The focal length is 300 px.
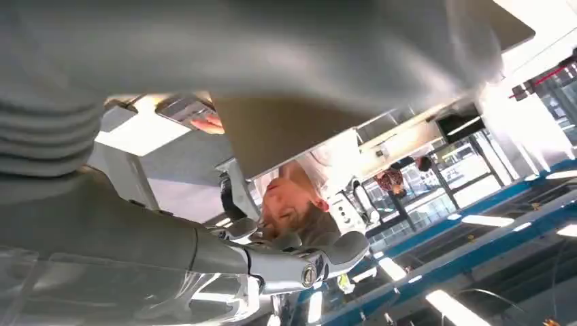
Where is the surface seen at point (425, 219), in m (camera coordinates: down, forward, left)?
(0.913, 4.959, -2.311)

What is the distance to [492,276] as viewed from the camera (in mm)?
3336

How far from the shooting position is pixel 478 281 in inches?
132.84

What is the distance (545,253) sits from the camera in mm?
3255

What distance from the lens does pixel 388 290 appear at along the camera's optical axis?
3758mm

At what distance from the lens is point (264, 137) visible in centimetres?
33.3

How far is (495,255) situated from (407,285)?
1149 millimetres

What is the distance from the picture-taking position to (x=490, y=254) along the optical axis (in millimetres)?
3649

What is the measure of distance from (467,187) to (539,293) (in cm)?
233.7

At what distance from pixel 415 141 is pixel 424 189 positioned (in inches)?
92.48

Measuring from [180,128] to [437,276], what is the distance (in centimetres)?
396.4

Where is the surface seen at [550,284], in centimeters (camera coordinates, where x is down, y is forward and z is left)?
(117.7, 286.2, -256.7)

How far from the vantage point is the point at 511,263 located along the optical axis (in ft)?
11.101

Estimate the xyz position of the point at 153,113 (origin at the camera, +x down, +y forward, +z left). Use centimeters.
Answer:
(-9.7, 54.9, 25.4)

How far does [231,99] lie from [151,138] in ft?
1.141

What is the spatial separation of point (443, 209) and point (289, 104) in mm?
5348

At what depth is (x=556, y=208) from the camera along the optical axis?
3.662 m

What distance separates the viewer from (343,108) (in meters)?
0.329
